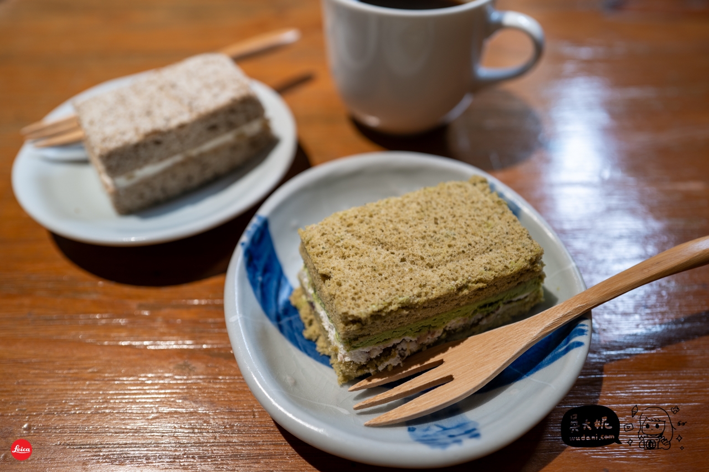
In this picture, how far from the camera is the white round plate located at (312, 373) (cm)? Roughly 21.0 centimetres.
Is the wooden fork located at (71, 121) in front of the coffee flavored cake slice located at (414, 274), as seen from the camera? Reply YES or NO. NO
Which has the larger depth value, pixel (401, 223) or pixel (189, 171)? Pixel (189, 171) is further away.
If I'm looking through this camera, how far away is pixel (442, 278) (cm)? Maybe 20.1 centimetres.
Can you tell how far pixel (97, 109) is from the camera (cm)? I'd say 27.6 centimetres.
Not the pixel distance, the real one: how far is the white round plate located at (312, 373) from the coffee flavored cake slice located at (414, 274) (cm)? I get 5.4 centimetres.
